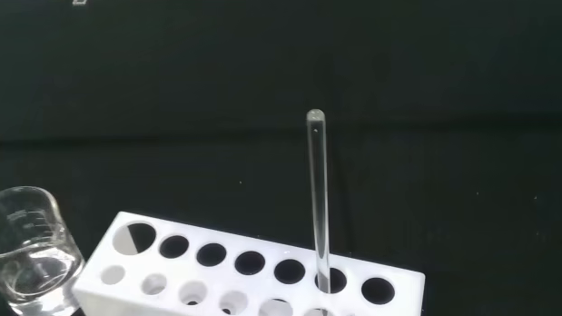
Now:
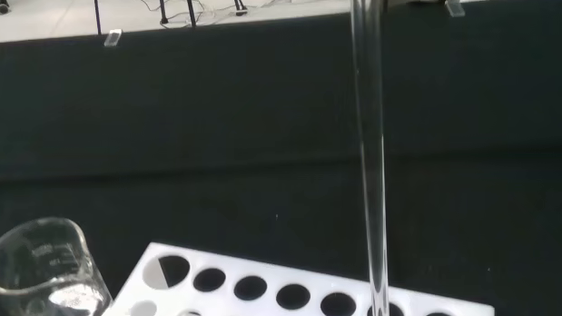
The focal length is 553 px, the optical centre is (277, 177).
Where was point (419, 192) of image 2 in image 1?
[373, 163]
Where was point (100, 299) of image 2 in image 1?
[72, 259]
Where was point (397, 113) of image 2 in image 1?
[358, 84]
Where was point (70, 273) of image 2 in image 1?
[43, 238]
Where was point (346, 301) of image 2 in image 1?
[297, 266]
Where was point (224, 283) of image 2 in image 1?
[188, 250]
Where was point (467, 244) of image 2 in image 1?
[413, 212]
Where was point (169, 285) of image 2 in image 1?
[137, 250]
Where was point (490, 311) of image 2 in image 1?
[421, 277]
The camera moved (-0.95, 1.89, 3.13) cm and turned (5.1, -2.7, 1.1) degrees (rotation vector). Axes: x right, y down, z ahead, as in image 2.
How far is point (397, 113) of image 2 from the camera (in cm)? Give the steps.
Same point in image 1: (358, 84)
Lens distortion: small
With the camera's turn undone = (358, 84) rotated by (-5.1, 2.7, -1.1) degrees = (382, 132)
Parallax in y = 132 - 113 = 19 px
Pixels from centre = 132 - 177 = -45 px
Depth = (focal length * move down - pixels from centre * move ahead) / parallax = (553 * 1.89 - (-45) * 3.13) / 19 = (1045.17 - (-140.85)) / 19 = 1186.02 / 19 = 62.4 cm
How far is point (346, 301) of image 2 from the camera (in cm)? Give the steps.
Same point in image 1: (297, 266)
Lens distortion: small
With the camera's turn undone = (297, 266) rotated by (-5.1, 2.7, -1.1) degrees = (326, 317)
Parallax in x = 326 - 346 = -20 px
Pixels from centre = 326 - 277 = 49 px
Depth = (focal length * move right - pixels from centre * move ahead) / parallax = (553 * (-0.95) - 49 * 3.13) / (-20) = (-525.35 - 153.37) / (-20) = -678.72 / (-20) = 33.9 cm
